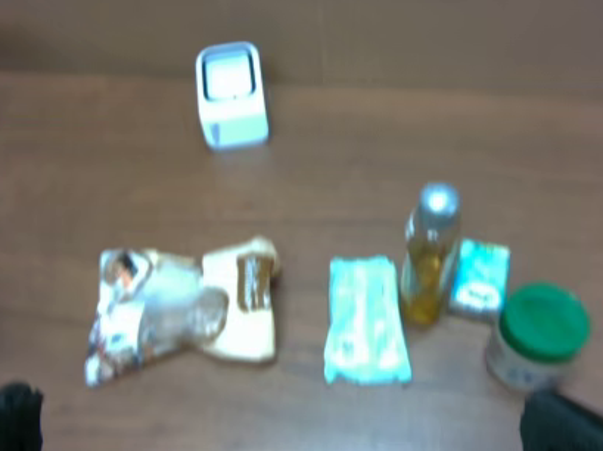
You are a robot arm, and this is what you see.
how wide the teal packet at (364,348) is in meters? Leave out the unit.

0.067

So how long's the teal packet at (364,348) in meters? Leave out the unit.

0.126

What's the range from the camera to the teal packet at (364,348) in meters? Leave out the unit.

0.453

